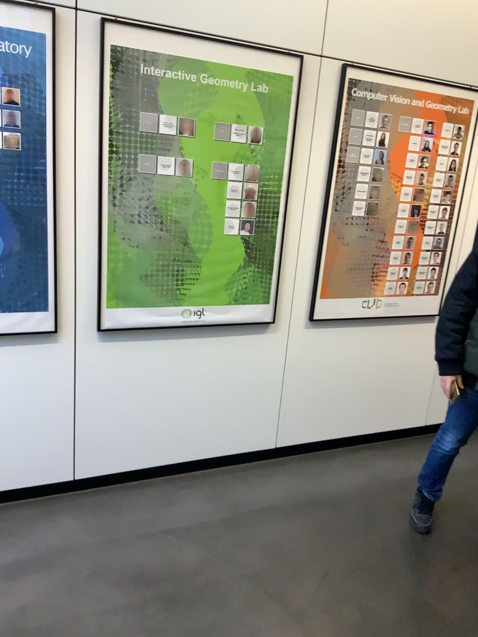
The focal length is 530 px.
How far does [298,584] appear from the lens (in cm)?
215

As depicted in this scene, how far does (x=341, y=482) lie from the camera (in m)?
2.91

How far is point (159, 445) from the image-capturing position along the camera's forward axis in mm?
2756

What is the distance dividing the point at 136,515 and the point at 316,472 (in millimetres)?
1045

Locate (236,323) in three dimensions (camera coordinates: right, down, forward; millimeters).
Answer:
(-8, 62, 2725)

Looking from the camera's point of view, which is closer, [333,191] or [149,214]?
[149,214]

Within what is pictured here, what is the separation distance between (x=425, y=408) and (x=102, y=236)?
7.77ft

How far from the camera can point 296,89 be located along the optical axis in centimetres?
250

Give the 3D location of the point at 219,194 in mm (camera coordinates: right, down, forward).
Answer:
(-89, -551, 2488)

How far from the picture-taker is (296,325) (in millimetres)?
2896

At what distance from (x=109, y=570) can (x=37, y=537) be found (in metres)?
0.38

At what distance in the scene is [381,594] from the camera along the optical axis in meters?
2.14

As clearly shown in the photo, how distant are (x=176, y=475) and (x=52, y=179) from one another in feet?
5.27

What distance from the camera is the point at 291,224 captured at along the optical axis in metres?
2.69

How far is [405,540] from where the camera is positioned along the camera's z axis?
2.49 meters

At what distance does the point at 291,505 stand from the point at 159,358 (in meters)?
1.00

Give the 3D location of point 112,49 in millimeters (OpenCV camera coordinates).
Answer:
(-507, -1053, 2135)

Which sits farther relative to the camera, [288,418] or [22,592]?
[288,418]

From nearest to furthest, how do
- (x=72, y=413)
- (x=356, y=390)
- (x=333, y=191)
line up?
(x=72, y=413)
(x=333, y=191)
(x=356, y=390)

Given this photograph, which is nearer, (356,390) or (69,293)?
(69,293)

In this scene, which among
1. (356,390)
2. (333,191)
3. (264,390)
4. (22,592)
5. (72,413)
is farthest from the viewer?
(356,390)

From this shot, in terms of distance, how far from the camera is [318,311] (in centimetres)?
292

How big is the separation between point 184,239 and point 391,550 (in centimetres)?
171
